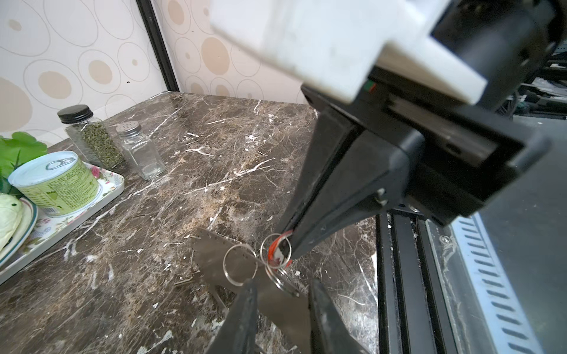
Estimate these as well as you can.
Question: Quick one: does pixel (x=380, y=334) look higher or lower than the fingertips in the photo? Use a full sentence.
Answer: Pixel (x=380, y=334) is lower in the photo.

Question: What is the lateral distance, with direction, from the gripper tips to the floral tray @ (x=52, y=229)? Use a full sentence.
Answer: The lateral offset of the floral tray @ (x=52, y=229) from the gripper fingertips is 0.325 m to the left.

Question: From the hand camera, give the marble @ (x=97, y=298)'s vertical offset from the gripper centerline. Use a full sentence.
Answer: In the wrist camera image, the vertical offset of the marble @ (x=97, y=298) from the gripper's pointing line is 0.121 m down.

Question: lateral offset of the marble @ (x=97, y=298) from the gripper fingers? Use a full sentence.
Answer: Measured left/right from the fingertips, the marble @ (x=97, y=298) sits 0.200 m to the left.

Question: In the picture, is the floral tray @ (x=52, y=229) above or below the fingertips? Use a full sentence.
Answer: The floral tray @ (x=52, y=229) appears above the fingertips in the picture.

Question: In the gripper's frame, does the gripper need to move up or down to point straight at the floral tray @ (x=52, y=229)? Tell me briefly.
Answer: It's down in the gripper's frame.

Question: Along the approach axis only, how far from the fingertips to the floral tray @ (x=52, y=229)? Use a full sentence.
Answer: Moving straight along its axis, the tool tip reaches the level of the floral tray @ (x=52, y=229) after 0.164 m.

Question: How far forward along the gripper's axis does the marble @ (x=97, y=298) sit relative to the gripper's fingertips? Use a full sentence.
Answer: The approach depth from the fingertips to the marble @ (x=97, y=298) is about 0.079 m.

